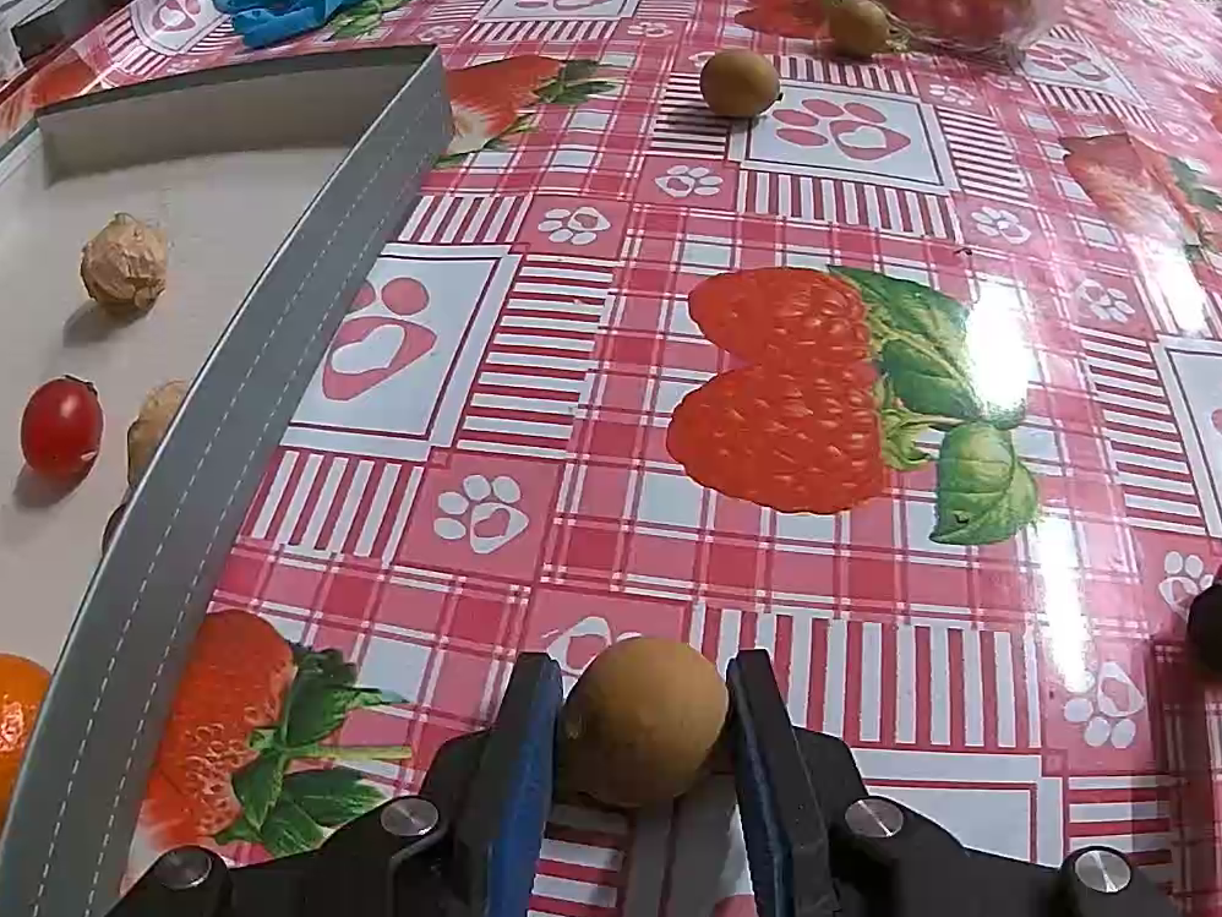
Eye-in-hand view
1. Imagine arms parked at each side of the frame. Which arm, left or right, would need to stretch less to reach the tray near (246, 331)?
left
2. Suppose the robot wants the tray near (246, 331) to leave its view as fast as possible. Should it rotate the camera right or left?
right
